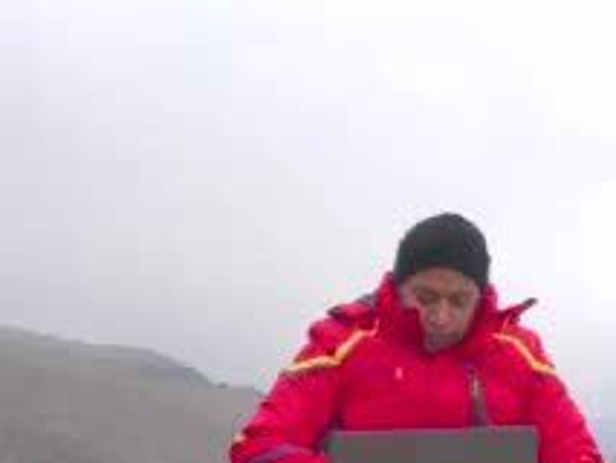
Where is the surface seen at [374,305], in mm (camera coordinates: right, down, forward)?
(271, 301, 4784)

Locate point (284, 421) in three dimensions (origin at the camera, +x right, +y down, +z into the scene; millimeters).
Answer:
(-86, 723, 4497)

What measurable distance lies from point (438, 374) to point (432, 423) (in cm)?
20

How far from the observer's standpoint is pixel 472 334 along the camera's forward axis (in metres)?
4.69

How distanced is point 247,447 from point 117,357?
5843 cm

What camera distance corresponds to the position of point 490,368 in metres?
4.68

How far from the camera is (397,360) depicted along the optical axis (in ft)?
15.2

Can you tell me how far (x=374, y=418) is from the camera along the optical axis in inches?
180

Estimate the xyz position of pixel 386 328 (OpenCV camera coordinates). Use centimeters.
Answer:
(31, 39, 467)

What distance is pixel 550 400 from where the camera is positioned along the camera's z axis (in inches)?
185

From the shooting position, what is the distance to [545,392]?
15.4 feet

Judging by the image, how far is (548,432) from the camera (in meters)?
4.73

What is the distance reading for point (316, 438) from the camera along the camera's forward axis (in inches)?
182

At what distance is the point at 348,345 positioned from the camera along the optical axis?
4639 millimetres
